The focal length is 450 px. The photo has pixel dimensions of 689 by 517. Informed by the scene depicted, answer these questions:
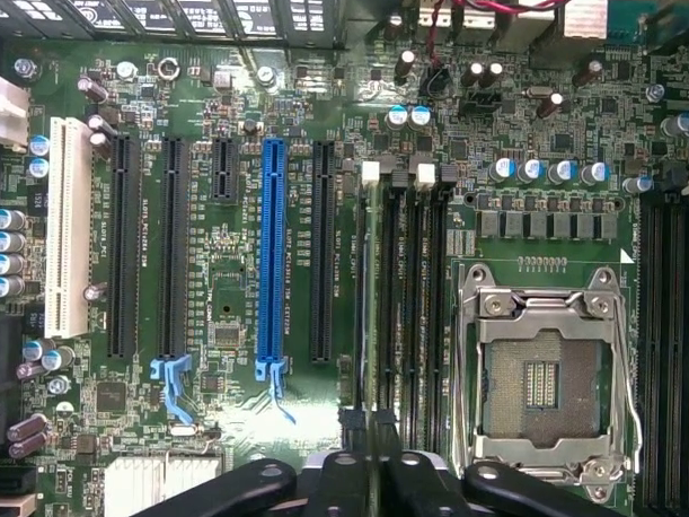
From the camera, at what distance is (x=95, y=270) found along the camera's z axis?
0.186m

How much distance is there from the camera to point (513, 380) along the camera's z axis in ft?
0.622

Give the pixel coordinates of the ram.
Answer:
(372,299)

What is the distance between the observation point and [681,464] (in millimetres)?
193

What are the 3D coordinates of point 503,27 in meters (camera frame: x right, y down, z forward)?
(0.064, -0.094, 0.178)

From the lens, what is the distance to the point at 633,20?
0.189 m

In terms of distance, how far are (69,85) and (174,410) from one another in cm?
14.3

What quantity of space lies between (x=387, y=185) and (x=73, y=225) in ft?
0.417

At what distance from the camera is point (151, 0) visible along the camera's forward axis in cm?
16.1

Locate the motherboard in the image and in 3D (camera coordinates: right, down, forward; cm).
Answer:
[240, 254], at (-4.4, -0.2, 18.9)

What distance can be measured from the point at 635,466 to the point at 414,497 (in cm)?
16.1

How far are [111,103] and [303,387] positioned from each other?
14.6 centimetres

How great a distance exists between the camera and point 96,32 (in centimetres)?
18.3

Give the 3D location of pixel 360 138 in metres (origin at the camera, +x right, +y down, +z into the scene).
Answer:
(0.007, -0.052, 0.192)

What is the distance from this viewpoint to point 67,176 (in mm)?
174

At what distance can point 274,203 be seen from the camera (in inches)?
7.25
